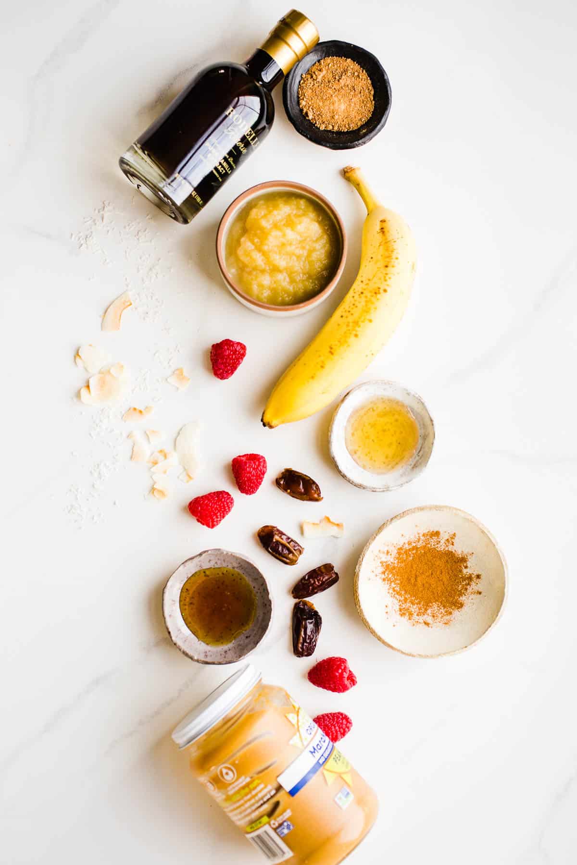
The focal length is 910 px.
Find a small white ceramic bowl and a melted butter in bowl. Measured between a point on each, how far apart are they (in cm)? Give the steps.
Small white ceramic bowl: pixel (464, 618), depth ≈ 60.7 cm
Melted butter in bowl: pixel (381, 436), depth ≈ 61.0 cm
Offset across the image ≈ 13.3 cm
Depth offset = 61.0 − 60.7 = 0.3 cm
Straight-line distance = √(offset across the image² + depth offset²) = √(13.3² + 0.3²) = 13.3 cm
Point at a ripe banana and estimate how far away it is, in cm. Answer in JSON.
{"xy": [353, 317], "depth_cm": 59.0}
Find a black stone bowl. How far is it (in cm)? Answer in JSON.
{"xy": [327, 133], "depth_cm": 59.9}
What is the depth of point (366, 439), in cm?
61.2
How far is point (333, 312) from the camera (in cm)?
61.0
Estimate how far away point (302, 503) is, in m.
0.617
